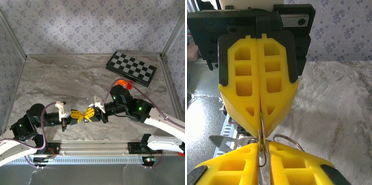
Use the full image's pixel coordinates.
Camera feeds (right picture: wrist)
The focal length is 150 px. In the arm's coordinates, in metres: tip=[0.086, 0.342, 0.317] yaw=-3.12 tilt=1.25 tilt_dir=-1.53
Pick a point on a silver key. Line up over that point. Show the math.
Silver key: at (226, 140)
Spot straight below the gripper: (264, 149)
Offset right in the picture ~ -0.120 m
Offset up in the picture ~ 0.167 m
Picture right, in the arm's axes = (cos(yaw), sin(yaw)) = (cos(-3.12), sin(-3.12)) = (-1.000, -0.022)
Picture up, in the arm's axes = (-sin(yaw), cos(yaw)) = (0.022, -1.000)
Move = offset right * picture right + offset up * picture up = -0.120 * (-1.000, -0.022) + 0.167 * (0.022, -1.000) = (0.124, -0.164) m
Goal = tip + move = (0.086, 0.342) + (0.124, -0.164) = (0.210, 0.178) m
Distance to move = sqrt(0.124**2 + (-0.164)**2) = 0.206 m
Lined up already (within 0.02 m)? 0.206 >= 0.02, so no
